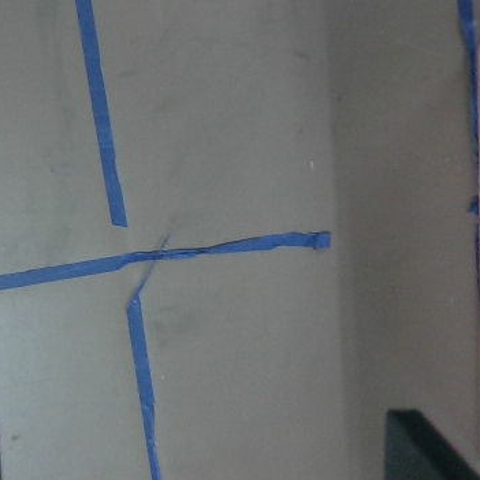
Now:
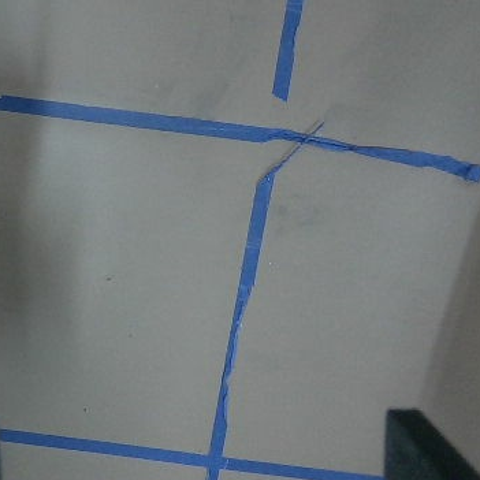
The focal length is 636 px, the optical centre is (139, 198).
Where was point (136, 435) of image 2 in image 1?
out of view
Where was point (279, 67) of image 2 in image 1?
[110, 199]
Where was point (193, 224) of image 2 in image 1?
[79, 363]
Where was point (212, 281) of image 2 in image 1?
[115, 409]
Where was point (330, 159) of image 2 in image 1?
[185, 266]
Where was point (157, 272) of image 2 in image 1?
[60, 417]
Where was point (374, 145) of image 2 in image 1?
[221, 243]
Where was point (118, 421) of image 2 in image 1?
out of view
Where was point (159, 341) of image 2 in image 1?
out of view
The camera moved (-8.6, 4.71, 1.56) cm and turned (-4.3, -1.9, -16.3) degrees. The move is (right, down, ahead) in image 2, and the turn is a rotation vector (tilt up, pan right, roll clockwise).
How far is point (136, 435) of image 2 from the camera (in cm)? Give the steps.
Match in image 1: out of view, so can't triangulate
Depth ~ 45.5 cm
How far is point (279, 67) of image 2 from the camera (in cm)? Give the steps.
Match in image 1: (110, 199)
Lens distortion: small
With the camera's turn undone = (110, 199) rotated by (4.3, 1.9, 16.3) degrees = (138, 147)
Shift in x = 138 - 279 = -141 px
Pixels from centre = 138 - 139 = -1 px
Depth = (focal length * move right - pixels from centre * move ahead) / shift = (636 * (-8.6) - (-1) * 1.56) / (-141) = (-5469.6 - (-1.56)) / (-141) = -5468.04 / (-141) = 38.8 cm
